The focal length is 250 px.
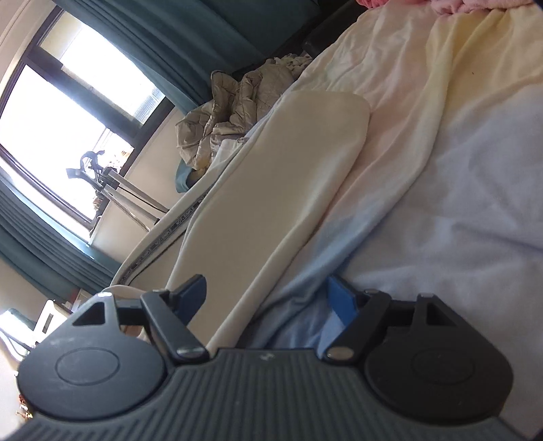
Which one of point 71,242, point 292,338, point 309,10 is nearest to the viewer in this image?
point 292,338

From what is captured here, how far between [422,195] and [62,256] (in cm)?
202.9

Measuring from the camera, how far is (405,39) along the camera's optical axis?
0.253 metres

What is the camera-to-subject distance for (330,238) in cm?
17.6

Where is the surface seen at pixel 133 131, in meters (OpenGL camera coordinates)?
(-0.873, 0.580, -1.447)

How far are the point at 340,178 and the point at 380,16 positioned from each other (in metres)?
0.398

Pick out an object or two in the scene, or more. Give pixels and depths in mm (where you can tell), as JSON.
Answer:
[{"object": "pants", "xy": [271, 210]}, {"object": "crumpled beige quilt", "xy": [237, 101], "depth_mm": 998}, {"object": "bed sheet", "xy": [457, 203], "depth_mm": 123}]

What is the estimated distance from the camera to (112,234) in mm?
1540

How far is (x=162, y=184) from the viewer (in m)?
1.518

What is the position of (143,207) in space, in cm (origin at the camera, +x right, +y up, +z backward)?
(-76.0, 7.2, -144.8)

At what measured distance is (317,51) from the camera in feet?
2.572

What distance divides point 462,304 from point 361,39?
45.1 cm

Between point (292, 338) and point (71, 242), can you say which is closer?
point (292, 338)

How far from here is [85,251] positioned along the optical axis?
4.709 feet

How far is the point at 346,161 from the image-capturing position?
21.1 cm

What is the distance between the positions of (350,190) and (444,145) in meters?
0.086

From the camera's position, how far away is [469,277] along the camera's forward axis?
94 millimetres

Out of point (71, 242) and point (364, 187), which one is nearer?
point (364, 187)
